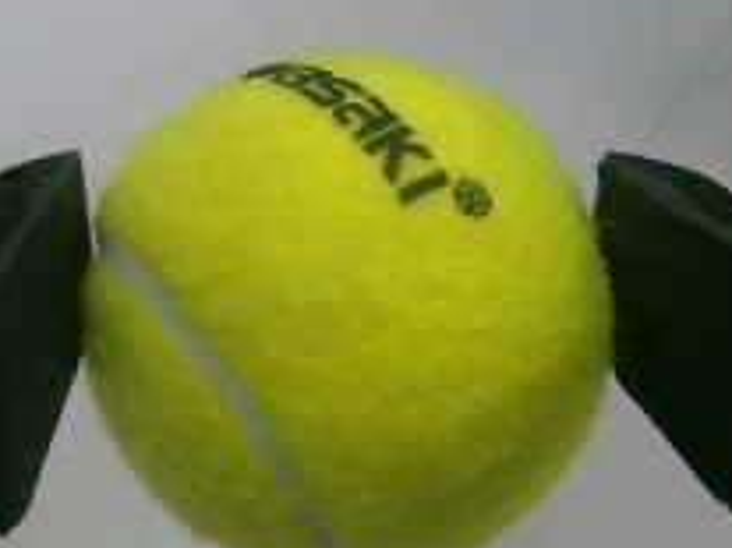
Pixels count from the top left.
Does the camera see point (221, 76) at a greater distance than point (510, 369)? yes
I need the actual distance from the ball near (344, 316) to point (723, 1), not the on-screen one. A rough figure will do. 393 millimeters
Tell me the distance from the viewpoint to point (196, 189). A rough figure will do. 71 millimeters
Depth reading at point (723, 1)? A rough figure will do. 391 millimeters
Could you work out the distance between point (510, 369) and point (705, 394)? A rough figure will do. 29 millimeters
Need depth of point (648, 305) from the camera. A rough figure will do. 96 millimeters
